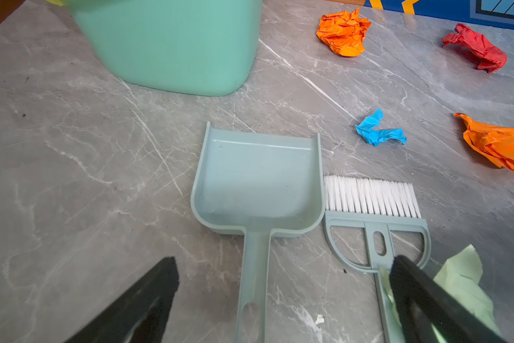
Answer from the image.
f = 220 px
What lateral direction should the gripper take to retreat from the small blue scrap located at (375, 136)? left
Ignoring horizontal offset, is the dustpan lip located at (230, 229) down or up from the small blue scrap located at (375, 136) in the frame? down
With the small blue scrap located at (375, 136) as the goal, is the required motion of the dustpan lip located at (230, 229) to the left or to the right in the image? right
